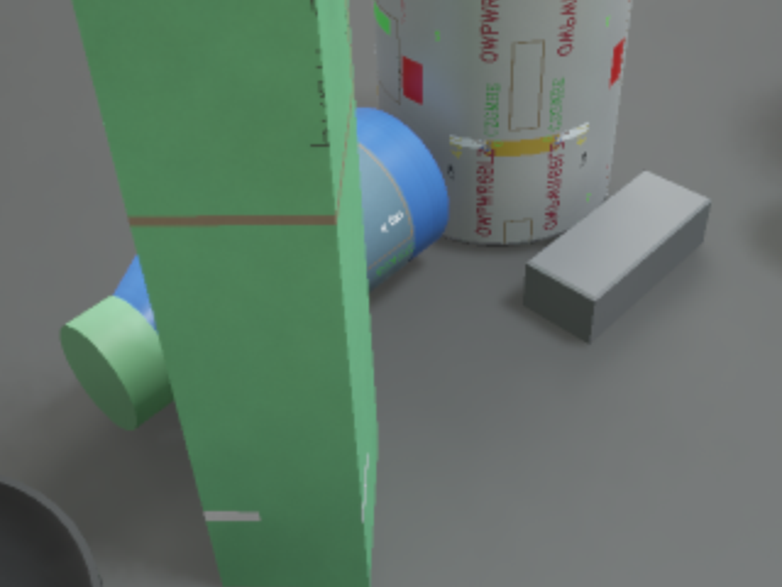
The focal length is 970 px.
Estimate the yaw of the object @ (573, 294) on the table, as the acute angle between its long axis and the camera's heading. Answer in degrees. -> 46 degrees
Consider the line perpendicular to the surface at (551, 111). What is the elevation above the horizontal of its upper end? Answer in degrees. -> 0 degrees
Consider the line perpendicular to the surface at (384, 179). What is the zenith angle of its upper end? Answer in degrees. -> 43 degrees
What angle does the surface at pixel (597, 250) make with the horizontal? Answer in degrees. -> 0 degrees
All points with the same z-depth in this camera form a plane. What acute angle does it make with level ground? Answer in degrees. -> 47 degrees
